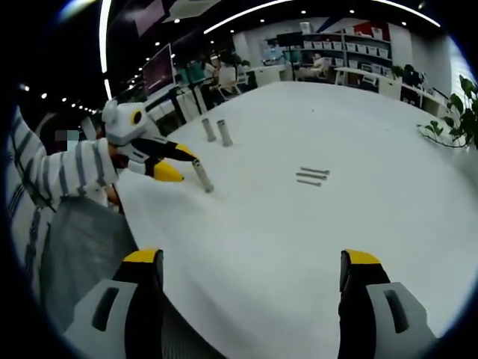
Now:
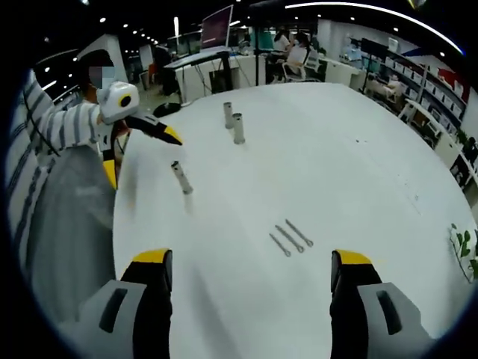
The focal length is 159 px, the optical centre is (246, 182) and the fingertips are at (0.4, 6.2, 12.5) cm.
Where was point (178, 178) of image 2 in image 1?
[198, 176]
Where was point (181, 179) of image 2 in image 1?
[202, 178]
